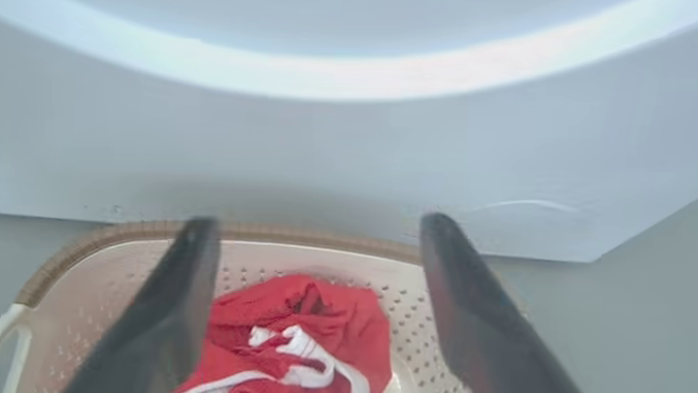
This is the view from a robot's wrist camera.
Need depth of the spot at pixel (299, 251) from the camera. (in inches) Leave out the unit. 13.0
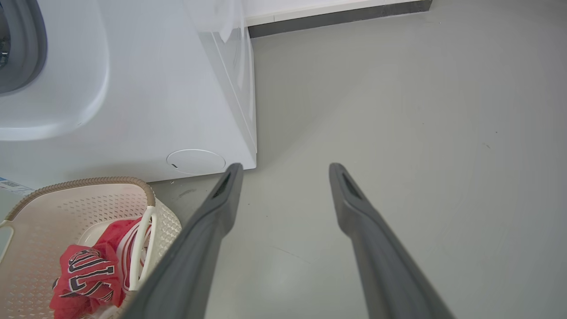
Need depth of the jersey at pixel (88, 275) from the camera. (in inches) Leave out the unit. 13.1
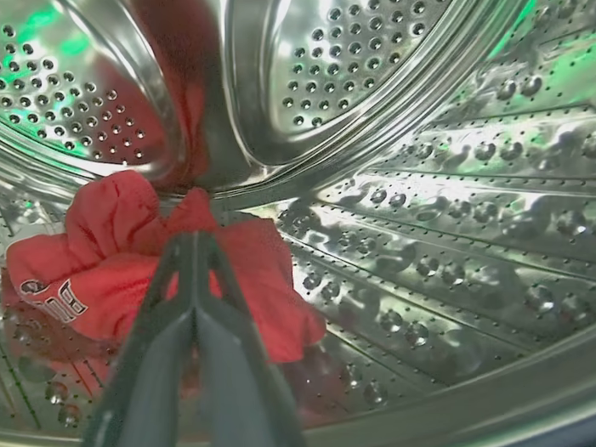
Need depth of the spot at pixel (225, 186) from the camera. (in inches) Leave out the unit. 16.3
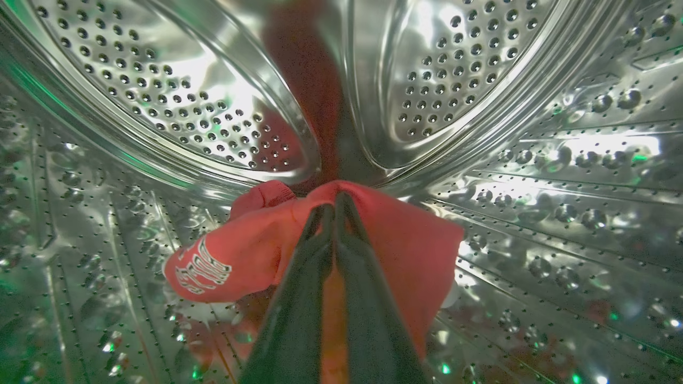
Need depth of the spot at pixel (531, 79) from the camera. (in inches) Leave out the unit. 9.9
